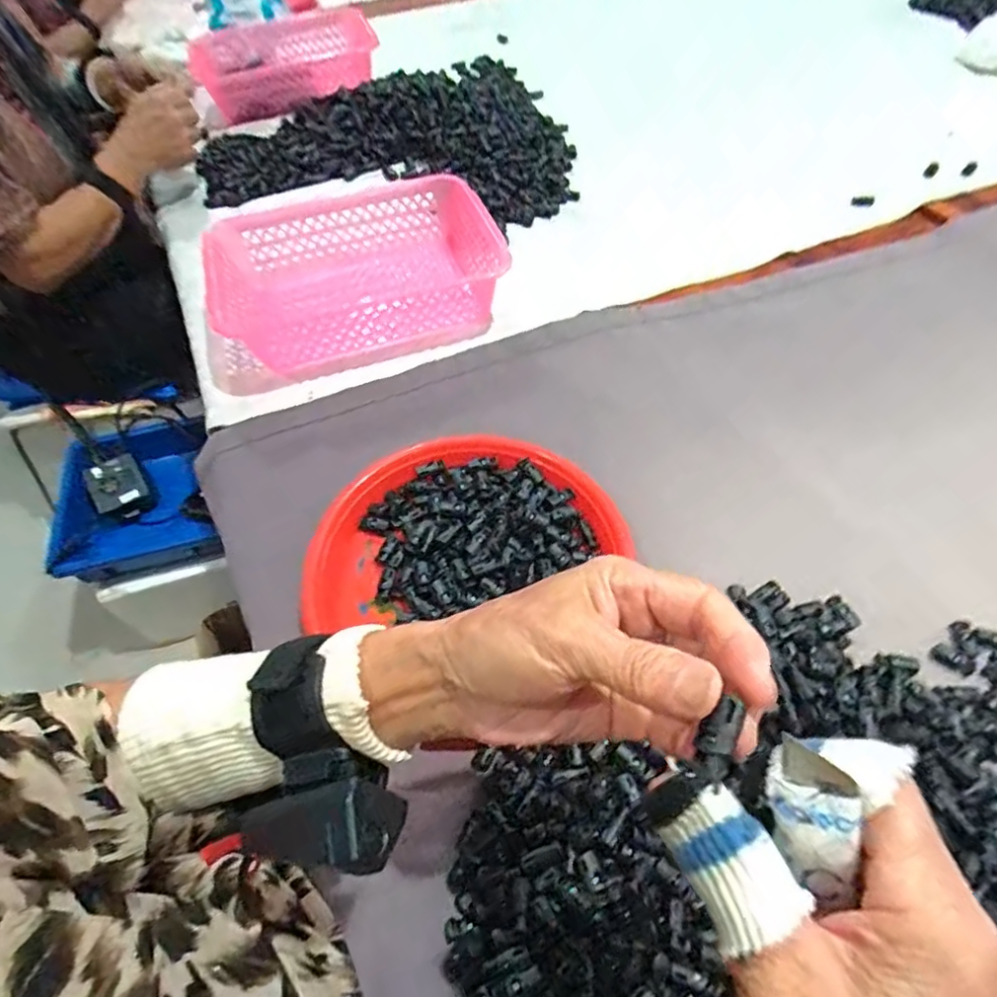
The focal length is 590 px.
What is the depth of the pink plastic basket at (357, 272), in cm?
67.9
